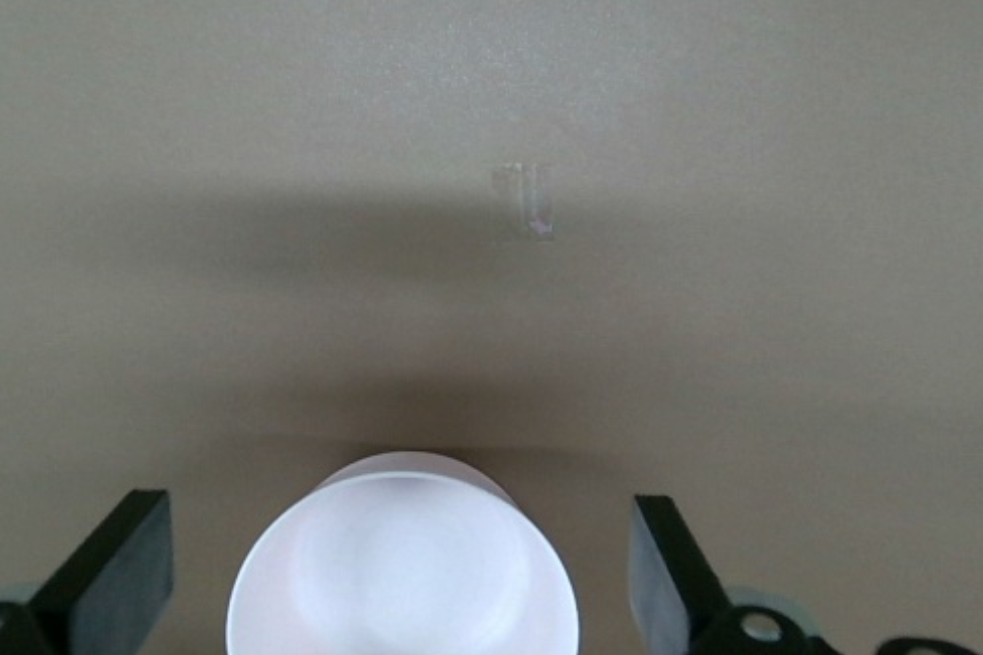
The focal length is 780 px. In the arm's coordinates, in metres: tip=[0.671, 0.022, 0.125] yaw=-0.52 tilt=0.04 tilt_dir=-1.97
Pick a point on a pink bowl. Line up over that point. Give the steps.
Pink bowl: at (401, 579)
Where the gripper would land: (425, 331)
Error right in the picture ≈ -0.011 m
Error up in the picture ≈ -0.099 m
Picture right, in the arm's axes = (cos(yaw), sin(yaw)) = (cos(-0.52), sin(-0.52)) = (0.868, -0.497)
Picture up, in the arm's axes = (-sin(yaw), cos(yaw)) = (0.497, 0.868)
Move = error right × picture right + error up × picture up = -0.011 × (0.868, -0.497) + (-0.099) × (0.497, 0.868) = (-0.059, -0.080) m
Goal = tip + move = (0.671, 0.022) + (-0.059, -0.080) = (0.612, -0.058) m
Distance to move = √((-0.059)² + (-0.080)²) = 0.099 m
Already lined up (within 0.02 m)? 0.099 ≥ 0.02, so no
